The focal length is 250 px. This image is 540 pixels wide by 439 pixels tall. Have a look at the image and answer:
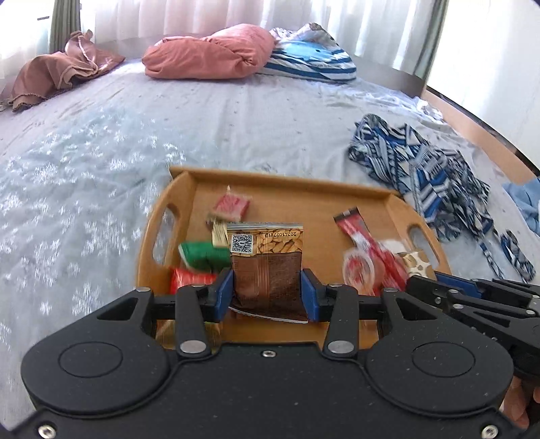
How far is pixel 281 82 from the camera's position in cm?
90.2

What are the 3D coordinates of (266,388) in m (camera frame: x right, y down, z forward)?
(-0.001, 0.039, 0.046)

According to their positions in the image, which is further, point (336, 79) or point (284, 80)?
point (336, 79)

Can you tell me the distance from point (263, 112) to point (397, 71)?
4.341ft

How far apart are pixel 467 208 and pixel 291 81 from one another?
2.750 ft

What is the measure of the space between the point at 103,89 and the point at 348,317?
98.2 cm

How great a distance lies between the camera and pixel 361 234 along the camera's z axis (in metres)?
0.300

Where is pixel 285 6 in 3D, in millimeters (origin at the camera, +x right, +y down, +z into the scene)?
(97, -1171, 1072)

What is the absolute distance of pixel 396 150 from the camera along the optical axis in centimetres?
43.6

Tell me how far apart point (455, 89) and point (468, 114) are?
170 millimetres

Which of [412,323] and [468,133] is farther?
[468,133]

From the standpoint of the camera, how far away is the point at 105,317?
69 millimetres

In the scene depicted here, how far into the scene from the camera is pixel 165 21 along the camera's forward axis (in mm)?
1028

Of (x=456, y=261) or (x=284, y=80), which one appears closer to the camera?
(x=456, y=261)

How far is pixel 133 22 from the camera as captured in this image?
0.983 m

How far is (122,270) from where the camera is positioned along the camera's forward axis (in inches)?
9.04

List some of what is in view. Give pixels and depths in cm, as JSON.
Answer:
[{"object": "nut packet", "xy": [267, 267], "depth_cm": 15.4}, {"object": "tray", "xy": [398, 216], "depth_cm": 35.9}]

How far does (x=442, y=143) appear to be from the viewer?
72.9cm
